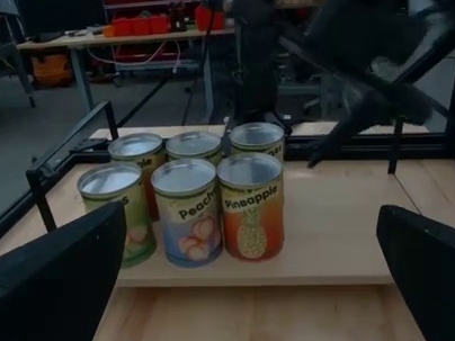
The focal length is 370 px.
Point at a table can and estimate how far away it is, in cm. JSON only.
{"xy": [110, 184], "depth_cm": 36.5}
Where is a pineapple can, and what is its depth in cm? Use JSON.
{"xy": [251, 170], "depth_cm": 36.8}
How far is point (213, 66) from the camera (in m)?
3.359
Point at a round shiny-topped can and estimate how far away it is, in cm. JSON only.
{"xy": [194, 145], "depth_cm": 42.7}
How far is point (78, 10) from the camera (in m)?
4.225
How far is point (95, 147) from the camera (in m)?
0.754
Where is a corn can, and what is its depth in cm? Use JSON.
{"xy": [256, 136], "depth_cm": 44.1}
